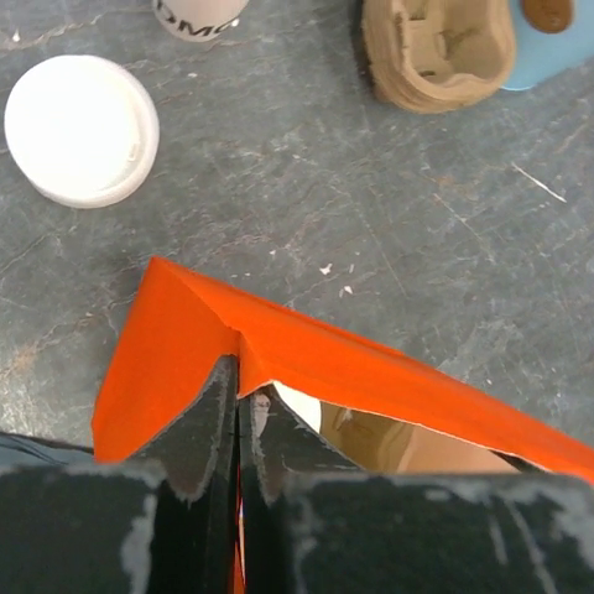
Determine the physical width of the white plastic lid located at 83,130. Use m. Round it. 0.09 m.
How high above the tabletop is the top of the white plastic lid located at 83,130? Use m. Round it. 0.05 m.
